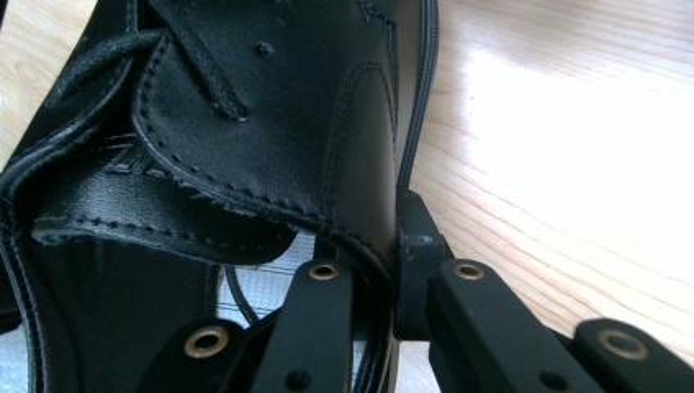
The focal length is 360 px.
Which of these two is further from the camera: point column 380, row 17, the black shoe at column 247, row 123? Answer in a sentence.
Seen from the camera, of point column 380, row 17 and the black shoe at column 247, row 123 the further one is point column 380, row 17.
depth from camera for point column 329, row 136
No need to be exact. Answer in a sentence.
The scene depth at point column 329, row 136 is 80 millimetres.
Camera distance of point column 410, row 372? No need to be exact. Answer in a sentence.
In camera coordinates, point column 410, row 372 has a depth of 200 millimetres.
